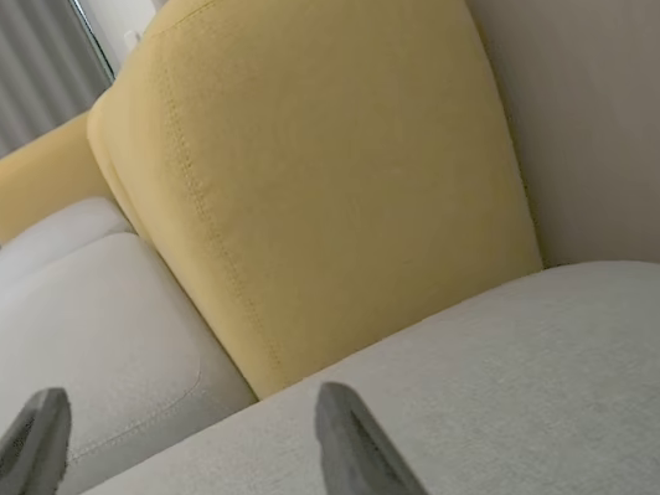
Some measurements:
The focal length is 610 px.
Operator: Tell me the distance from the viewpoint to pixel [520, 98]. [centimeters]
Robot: ~63.2 centimeters
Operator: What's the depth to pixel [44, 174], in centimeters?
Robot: ~264.8 centimeters
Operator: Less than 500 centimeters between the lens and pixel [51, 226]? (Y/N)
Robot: Y
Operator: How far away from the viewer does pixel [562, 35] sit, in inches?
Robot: ~22.0 inches
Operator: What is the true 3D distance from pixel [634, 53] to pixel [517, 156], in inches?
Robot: ~6.6 inches
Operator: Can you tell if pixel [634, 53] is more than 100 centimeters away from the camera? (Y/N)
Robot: N
